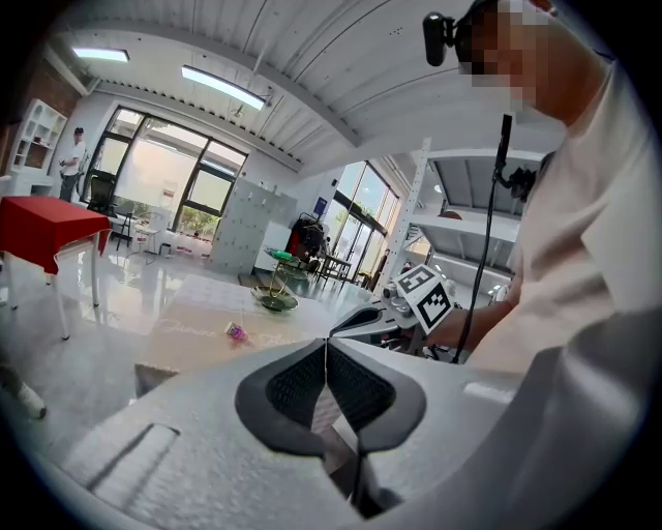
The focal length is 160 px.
If I drew a straight line from the point at (337,290) to the green two-tier leaf-shaped dish stand at (275,298), how long would it be?
Options: 1.04 metres | 1.89 metres | 3.44 metres
=> 3.44 metres
Tell me whether the green two-tier leaf-shaped dish stand at (275,298) is closer to the camera than the point at (257,126).
Options: No | Yes
=> Yes
nearer the camera? the point at (398,135) or the point at (386,164)
Options: the point at (386,164) | the point at (398,135)
=> the point at (398,135)
depth from camera for the point at (337,290)
Options: 30.73 metres | 4.15 metres | 15.76 metres | 8.09 metres
=> 4.15 metres
Length of the straight line joining the point at (257,126) and the point at (398,135)?
Options: 0.58 metres | 5.59 metres | 2.62 metres | 1.23 metres
=> 2.62 metres
How far away does the point at (206,164) sit from the point where this was shot?
Options: 9.36 metres | 2.52 metres | 18.05 metres | 4.86 metres
=> 2.52 metres
I'd like the distance from the camera to the point at (430,260).
Options: 1.14 metres | 0.79 metres
=> 1.14 metres
